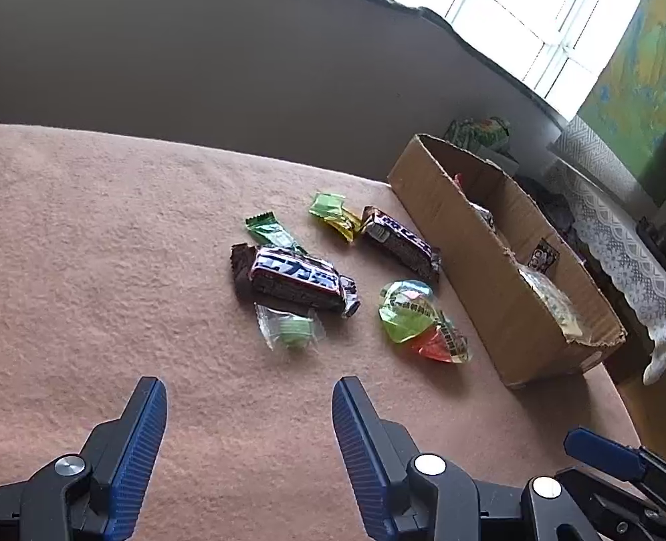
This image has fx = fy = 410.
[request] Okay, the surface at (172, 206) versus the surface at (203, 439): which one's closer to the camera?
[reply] the surface at (203, 439)
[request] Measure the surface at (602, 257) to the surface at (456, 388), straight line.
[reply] 115.0 cm
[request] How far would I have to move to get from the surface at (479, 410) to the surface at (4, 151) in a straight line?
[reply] 36.7 cm
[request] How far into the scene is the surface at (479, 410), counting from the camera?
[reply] 25.1 cm
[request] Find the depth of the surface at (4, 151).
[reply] 20.6 cm
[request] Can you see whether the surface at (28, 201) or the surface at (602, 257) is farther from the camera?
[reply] the surface at (602, 257)
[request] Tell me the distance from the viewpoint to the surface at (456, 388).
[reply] 25.6 cm
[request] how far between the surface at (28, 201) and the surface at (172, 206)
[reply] 9.4 cm
